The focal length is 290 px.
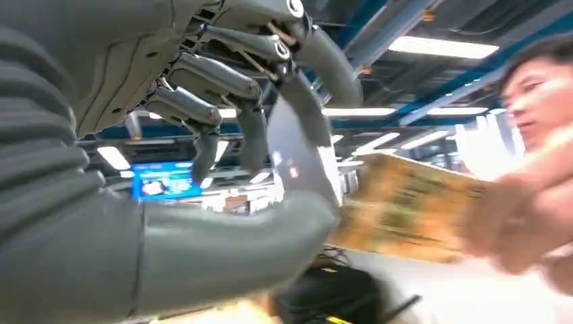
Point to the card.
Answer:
(405, 208)

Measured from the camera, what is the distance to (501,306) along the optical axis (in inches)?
15.92
